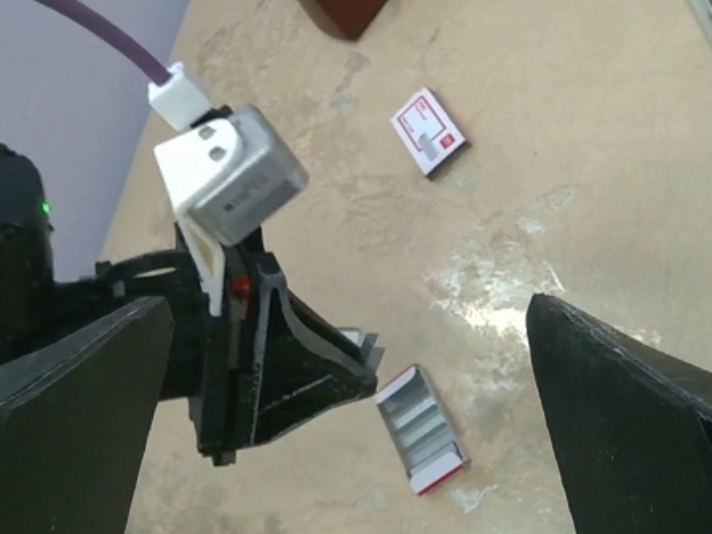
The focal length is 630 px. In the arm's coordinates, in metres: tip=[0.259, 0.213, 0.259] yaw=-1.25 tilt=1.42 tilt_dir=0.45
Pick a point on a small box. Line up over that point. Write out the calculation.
Small box: pixel (428, 133)
Where the gripper would land: (664, 445)
Gap right in the image ~ -0.107 m
Gap up in the image ~ 0.232 m
Image right, in the arm's axes = (cos(yaw), sin(yaw)) = (cos(-1.25), sin(-1.25)) = (0.315, -0.949)
Image up, in the arm's axes = (-sin(yaw), cos(yaw)) = (0.949, 0.315)
Move = gap right * image right + gap up * image up = -0.107 * (0.315, -0.949) + 0.232 * (0.949, 0.315) = (0.186, 0.175) m
New position = tip + move = (0.259, 0.213) + (0.186, 0.175) = (0.445, 0.388) m
Distance to move = sqrt(0.186**2 + 0.175**2) = 0.255 m
Lined up already (within 0.02 m)? 0.255 >= 0.02, so no
